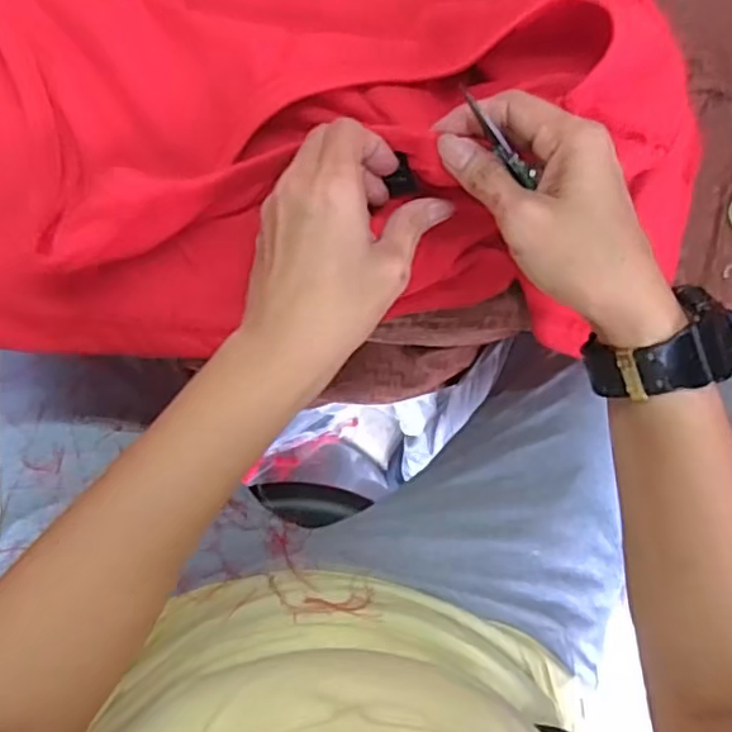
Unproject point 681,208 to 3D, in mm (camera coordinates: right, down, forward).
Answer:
(205, -104, 457)

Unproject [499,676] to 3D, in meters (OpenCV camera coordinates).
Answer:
(0.084, 0.193, 0.453)

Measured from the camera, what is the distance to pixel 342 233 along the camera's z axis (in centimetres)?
33.5

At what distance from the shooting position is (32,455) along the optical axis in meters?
0.519

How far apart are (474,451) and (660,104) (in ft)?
0.989

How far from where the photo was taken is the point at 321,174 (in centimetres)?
33.9

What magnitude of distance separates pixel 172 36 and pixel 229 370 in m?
0.194

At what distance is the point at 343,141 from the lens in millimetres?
347

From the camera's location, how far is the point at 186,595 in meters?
0.469

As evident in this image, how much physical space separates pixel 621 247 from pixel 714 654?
19.4 centimetres

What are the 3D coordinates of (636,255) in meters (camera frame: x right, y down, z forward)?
(0.121, -0.051, 0.317)

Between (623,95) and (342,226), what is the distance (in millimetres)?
171

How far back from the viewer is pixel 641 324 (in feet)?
1.037

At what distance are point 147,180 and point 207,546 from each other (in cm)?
27.7

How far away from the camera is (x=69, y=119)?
375 millimetres

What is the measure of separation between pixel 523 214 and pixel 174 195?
0.559ft

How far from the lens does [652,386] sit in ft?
1.060

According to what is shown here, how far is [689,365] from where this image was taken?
1.046 feet
